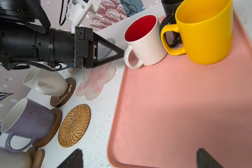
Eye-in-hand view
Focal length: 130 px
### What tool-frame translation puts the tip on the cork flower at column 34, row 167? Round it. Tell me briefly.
Approximately 10 inches left, 10 inches down and 6 inches forward.

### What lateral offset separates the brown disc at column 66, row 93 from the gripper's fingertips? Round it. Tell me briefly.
10 inches left, approximately.

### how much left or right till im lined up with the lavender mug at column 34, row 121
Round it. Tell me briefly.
About 11 inches left, I think.

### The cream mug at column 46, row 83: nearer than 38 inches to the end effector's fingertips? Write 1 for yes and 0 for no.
1

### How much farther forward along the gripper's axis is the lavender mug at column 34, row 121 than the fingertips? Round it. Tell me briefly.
It's 8 inches.

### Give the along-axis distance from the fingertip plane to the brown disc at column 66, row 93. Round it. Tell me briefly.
13 inches forward.

